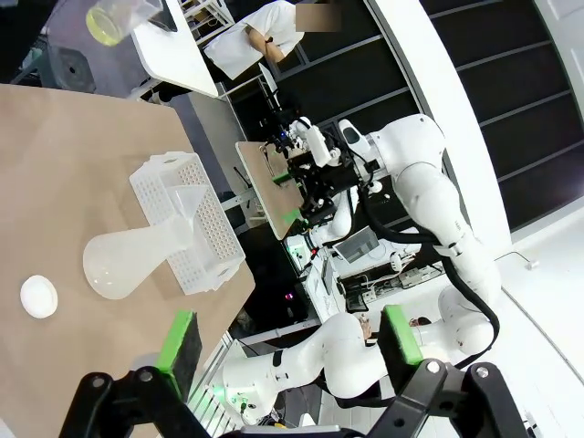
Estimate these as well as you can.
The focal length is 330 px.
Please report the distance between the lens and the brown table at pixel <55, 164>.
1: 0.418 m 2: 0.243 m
1
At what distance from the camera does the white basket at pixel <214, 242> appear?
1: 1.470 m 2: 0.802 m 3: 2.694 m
2
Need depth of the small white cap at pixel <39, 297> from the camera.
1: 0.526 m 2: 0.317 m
2
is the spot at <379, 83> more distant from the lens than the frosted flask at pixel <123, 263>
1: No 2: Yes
2
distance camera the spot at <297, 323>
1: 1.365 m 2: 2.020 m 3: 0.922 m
2
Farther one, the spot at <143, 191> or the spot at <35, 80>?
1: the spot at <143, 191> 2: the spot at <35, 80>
2
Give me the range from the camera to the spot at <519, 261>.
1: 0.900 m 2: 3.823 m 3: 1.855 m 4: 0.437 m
2
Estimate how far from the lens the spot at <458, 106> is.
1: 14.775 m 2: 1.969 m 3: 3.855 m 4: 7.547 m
3
